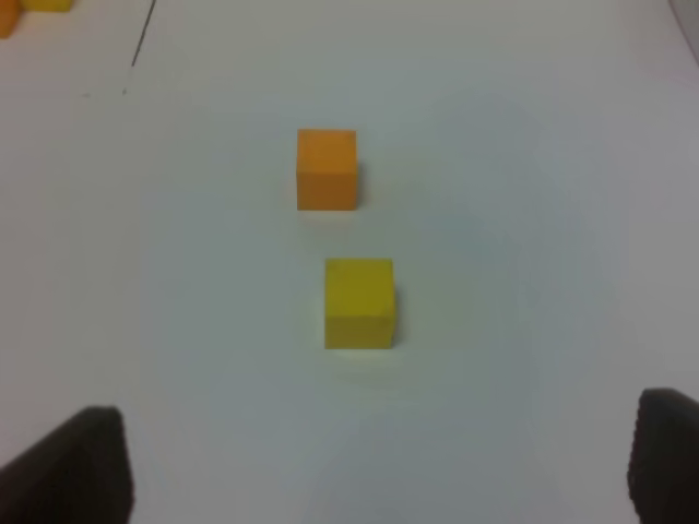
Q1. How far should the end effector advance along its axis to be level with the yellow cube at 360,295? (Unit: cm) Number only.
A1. 24.8

